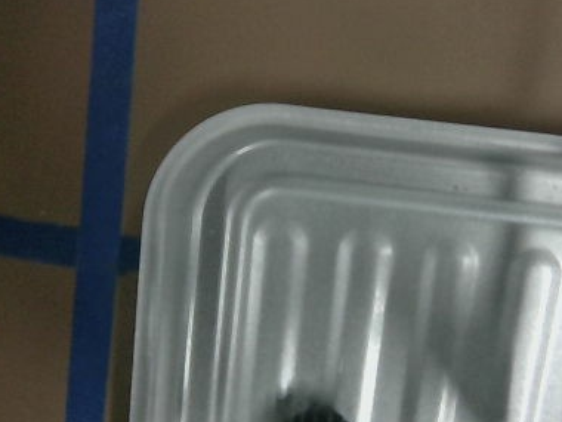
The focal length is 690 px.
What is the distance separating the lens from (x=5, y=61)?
0.169 meters

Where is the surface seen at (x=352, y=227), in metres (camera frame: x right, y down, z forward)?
(0.017, 0.004, 0.161)

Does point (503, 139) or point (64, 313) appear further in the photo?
point (64, 313)

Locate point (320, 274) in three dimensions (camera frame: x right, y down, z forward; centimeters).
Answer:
(0.9, 1.5, 16.4)

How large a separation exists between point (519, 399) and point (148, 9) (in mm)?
127

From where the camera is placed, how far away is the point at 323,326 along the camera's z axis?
165mm

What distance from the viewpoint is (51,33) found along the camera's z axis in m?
0.166

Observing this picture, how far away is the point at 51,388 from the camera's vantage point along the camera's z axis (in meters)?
0.178

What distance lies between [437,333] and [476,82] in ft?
0.196

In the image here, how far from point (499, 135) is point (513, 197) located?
1.5 cm

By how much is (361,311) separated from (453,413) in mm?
34

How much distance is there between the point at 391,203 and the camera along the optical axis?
0.524ft

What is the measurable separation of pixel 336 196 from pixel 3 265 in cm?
8.4

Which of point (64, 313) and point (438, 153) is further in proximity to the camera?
point (64, 313)

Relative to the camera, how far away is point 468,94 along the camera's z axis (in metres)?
0.156

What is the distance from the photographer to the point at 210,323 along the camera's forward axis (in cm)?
16.8

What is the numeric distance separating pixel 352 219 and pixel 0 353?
0.095 meters

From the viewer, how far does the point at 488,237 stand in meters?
0.158

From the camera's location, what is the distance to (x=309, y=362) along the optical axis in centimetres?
16.7

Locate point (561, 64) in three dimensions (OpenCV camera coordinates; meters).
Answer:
(0.063, -0.033, 0.153)
